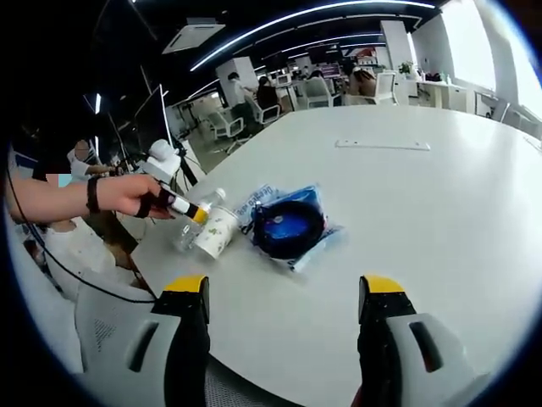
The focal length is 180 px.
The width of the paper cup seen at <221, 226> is 2.0 in.
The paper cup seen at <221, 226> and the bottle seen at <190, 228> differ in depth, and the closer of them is the paper cup.
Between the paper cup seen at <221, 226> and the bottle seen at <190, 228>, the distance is 4.0 in.
